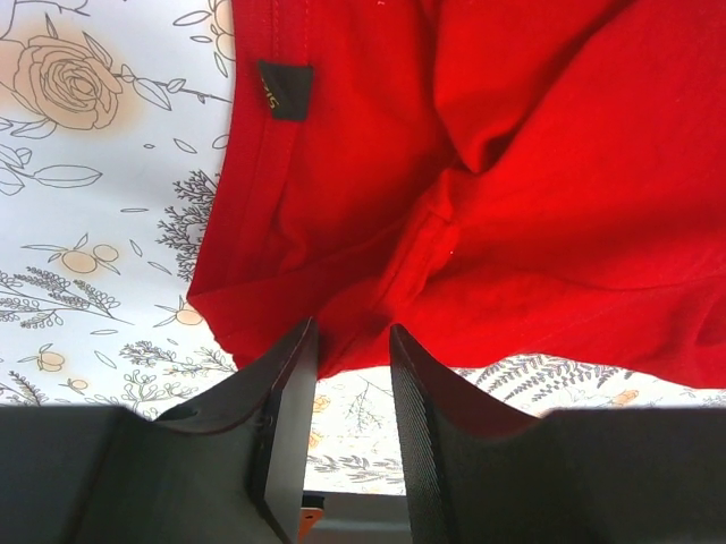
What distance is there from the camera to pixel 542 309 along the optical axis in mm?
177

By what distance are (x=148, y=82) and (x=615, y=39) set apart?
143 millimetres

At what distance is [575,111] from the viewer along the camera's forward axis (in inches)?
5.76

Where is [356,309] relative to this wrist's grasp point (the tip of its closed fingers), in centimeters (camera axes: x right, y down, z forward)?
(0.2, -0.6, 1.5)

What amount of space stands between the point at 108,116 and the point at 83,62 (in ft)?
0.05

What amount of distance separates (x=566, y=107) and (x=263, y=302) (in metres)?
0.13

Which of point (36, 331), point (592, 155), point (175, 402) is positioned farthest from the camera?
point (175, 402)

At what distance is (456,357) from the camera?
19.0 centimetres

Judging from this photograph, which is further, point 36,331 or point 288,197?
point 36,331

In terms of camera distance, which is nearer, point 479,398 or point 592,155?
point 479,398

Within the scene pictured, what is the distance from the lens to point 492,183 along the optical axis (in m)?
0.15

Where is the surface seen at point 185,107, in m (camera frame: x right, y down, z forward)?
(-0.052, -0.052, 0.137)

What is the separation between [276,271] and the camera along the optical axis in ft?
0.59

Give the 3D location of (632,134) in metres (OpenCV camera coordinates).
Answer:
(0.102, -0.052, 0.160)

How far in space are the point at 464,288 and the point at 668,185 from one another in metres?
0.10

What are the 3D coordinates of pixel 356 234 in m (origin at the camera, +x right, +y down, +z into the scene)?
(0.001, -0.016, 0.171)

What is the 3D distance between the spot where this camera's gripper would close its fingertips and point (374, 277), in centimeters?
2.8

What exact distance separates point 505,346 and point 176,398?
0.540ft

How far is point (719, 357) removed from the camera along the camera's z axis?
0.837 feet

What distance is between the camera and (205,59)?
0.13m

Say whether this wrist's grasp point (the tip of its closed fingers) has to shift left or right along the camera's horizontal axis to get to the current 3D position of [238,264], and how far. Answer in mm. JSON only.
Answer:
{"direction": "left", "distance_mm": 43}

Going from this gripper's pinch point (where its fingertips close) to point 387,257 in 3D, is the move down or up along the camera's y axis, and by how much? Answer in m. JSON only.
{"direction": "up", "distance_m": 0.025}

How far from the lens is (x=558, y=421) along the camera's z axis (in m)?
0.03

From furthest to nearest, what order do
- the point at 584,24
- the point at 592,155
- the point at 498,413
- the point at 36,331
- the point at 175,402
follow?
the point at 175,402
the point at 36,331
the point at 592,155
the point at 584,24
the point at 498,413

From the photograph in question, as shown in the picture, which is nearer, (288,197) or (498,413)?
(498,413)

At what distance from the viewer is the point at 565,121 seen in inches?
5.79

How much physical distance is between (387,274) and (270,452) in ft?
0.31
